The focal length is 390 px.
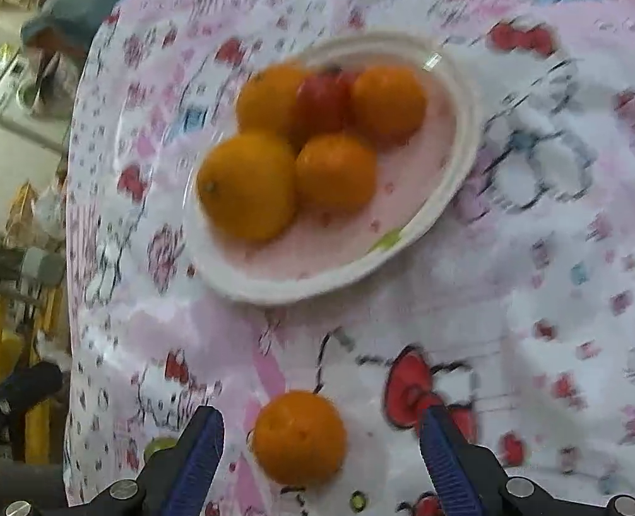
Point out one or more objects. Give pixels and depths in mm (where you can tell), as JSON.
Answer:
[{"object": "plate", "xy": [274, 288], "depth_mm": 193}, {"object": "green fruit", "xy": [158, 446]}]

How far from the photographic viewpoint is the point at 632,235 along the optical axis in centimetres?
12.6

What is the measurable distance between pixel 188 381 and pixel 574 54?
0.30 metres

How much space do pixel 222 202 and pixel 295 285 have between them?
62mm

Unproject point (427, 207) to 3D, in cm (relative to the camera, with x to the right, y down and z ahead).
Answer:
(4.8, -2.3, 16.5)

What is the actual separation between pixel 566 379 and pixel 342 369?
0.10m

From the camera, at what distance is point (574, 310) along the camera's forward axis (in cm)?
12.8

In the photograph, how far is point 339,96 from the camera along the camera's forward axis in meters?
0.20

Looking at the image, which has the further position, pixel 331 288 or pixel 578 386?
pixel 331 288

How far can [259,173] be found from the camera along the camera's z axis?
201mm

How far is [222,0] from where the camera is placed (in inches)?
16.06

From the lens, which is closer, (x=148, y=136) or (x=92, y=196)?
(x=148, y=136)

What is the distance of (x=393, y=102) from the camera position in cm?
19.2

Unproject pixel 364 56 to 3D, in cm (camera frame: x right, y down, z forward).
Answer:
(3.1, -13.8, 23.9)

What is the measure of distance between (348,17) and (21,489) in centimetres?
52.1

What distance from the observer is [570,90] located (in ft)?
0.51

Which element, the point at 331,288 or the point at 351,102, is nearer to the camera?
the point at 331,288

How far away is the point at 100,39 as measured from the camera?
42.2cm
